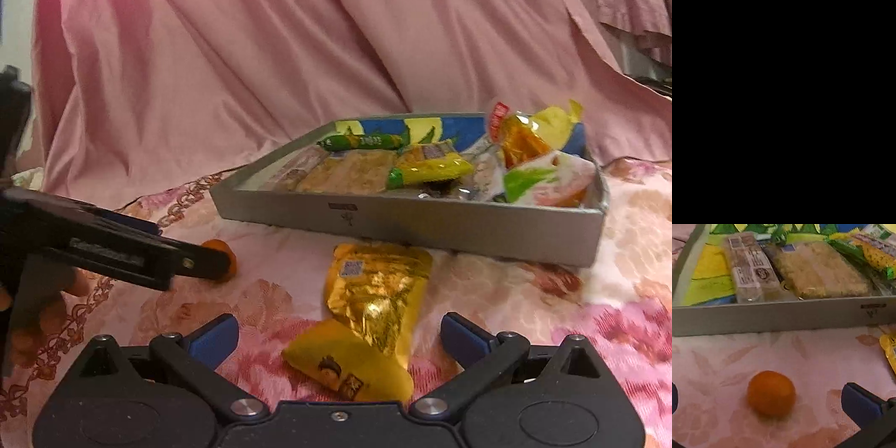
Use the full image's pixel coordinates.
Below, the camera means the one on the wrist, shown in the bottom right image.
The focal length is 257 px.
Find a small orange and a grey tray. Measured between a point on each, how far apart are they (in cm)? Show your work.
Small orange: pixel (771, 398), depth ≈ 15.8 cm
Grey tray: pixel (827, 313), depth ≈ 20.5 cm
Offset in the image plane ≈ 7.3 cm
Depth offset = 20.5 - 15.8 = 4.7 cm
Distance = √(offset in the image plane² + depth offset²) = √(7.3² + 4.7²) = 8.7 cm
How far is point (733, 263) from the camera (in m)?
0.249
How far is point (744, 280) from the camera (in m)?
0.228
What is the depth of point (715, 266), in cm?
30.7
